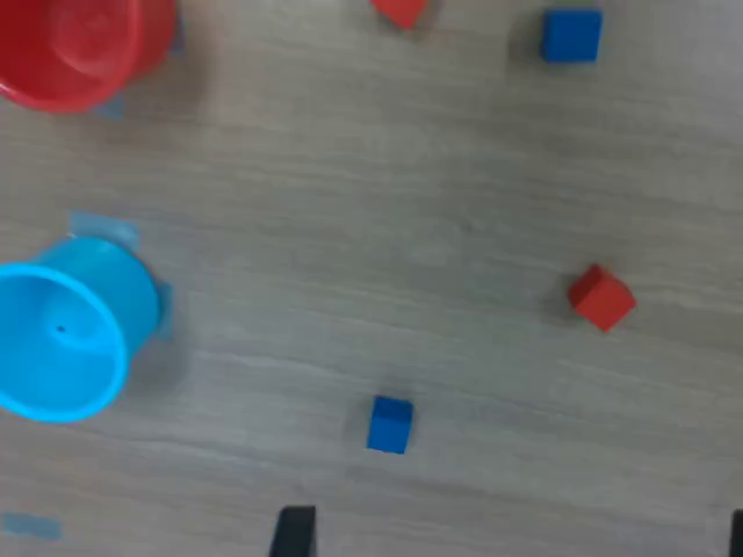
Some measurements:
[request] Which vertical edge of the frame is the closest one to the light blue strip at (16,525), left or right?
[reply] left
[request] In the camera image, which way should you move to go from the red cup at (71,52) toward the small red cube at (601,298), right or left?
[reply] right
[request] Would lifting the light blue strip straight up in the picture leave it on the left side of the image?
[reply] yes
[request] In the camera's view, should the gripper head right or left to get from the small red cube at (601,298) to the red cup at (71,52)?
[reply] left
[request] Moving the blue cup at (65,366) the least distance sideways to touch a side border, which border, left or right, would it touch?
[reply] left
